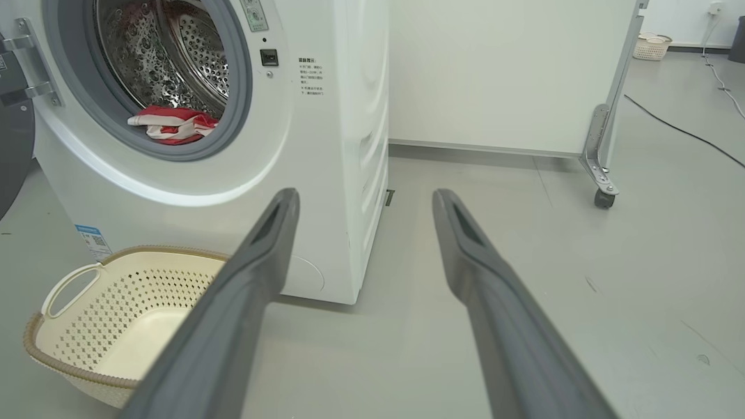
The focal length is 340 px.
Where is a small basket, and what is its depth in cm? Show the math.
Pixel: (99, 341)
Endpoints: (65, 377), (159, 247)
Apparent span = √((159 − 65)² + (377 − 247)²) = 160 px
Actual span ≈ 24.6 cm
Distance from the camera = focal length × actual span / apparent span = 340 × 24.6 / 160 = 52.3 cm
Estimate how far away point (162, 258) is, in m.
0.627
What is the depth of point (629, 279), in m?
0.694
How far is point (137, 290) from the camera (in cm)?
63.9
